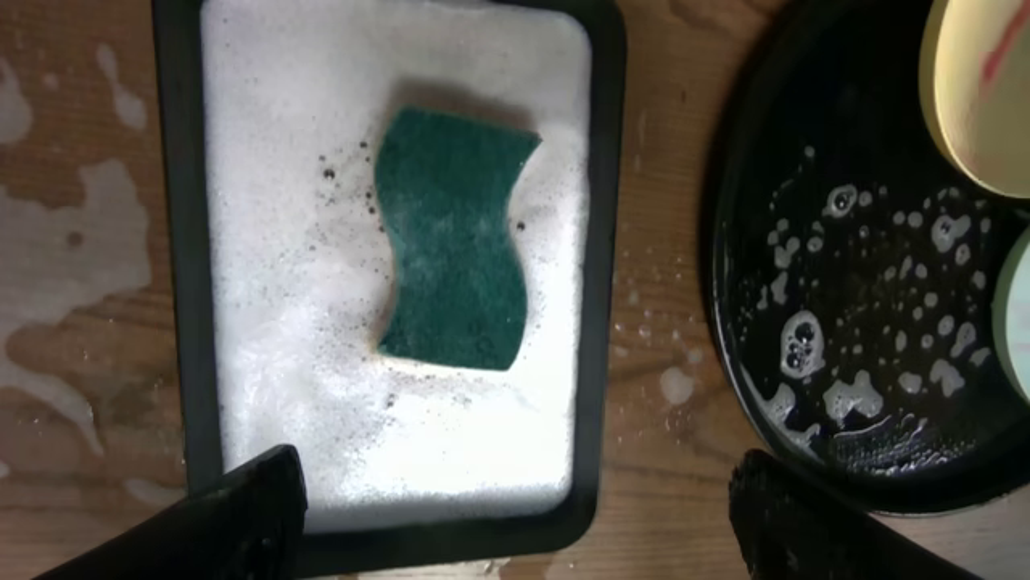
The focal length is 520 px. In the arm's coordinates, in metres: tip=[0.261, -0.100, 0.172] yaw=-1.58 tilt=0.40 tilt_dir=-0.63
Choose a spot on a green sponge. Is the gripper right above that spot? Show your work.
Green sponge: pixel (454, 239)
Going straight down, the gripper lands at: (440, 321)
Error right in the image ≈ 0.007 m
Error up in the image ≈ 0.037 m
Image right, in the arm's axes = (cos(yaw), sin(yaw)) = (cos(-1.58), sin(-1.58)) = (-0.009, -1.000)
Image up, in the arm's axes = (-sin(yaw), cos(yaw)) = (1.000, -0.009)
Move = error right * image right + error up * image up = 0.007 * (-0.009, -1.000) + 0.037 * (1.000, -0.009) = (0.037, -0.007) m
Goal = tip + move = (0.261, -0.100) + (0.037, -0.007) = (0.298, -0.107) m
Length of the move = sqrt(0.037^2 + (-0.007)^2) = 0.038 m
Lined up (within 0.02 m)? 0.038 >= 0.02, so no
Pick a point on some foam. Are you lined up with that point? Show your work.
Foam: pixel (290, 192)
Going straight down, the gripper lands at: (440, 321)
Error right in the image ≈ -0.065 m
Error up in the image ≈ 0.057 m
Image right, in the arm's axes = (cos(yaw), sin(yaw)) = (cos(-1.58), sin(-1.58)) = (-0.009, -1.000)
Image up, in the arm's axes = (-sin(yaw), cos(yaw)) = (1.000, -0.009)
Move = error right * image right + error up * image up = -0.065 * (-0.009, -1.000) + 0.057 * (1.000, -0.009) = (0.058, 0.064) m
Goal = tip + move = (0.261, -0.100) + (0.058, 0.064) = (0.319, -0.036) m
Length of the move = sqrt(0.058^2 + 0.064^2) = 0.086 m
Lined up (within 0.02 m)? 0.086 >= 0.02, so no
